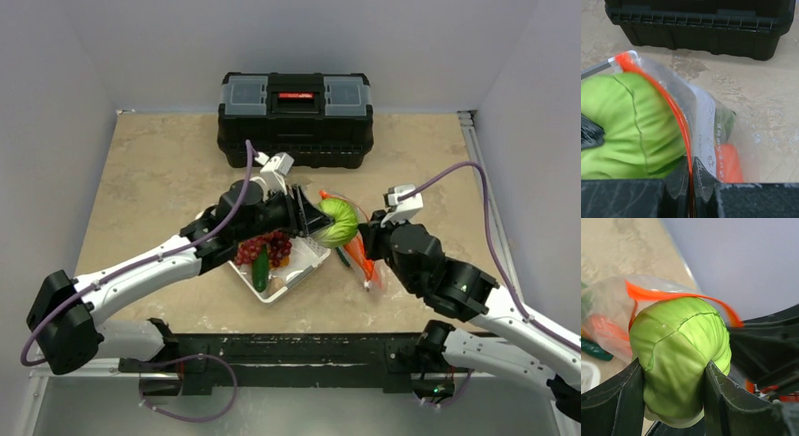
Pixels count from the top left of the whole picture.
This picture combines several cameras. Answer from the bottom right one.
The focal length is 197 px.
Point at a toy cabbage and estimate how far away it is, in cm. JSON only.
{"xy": [681, 350], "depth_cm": 11.4}
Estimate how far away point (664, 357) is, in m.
0.115
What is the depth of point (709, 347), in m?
0.125
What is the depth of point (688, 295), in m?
0.138
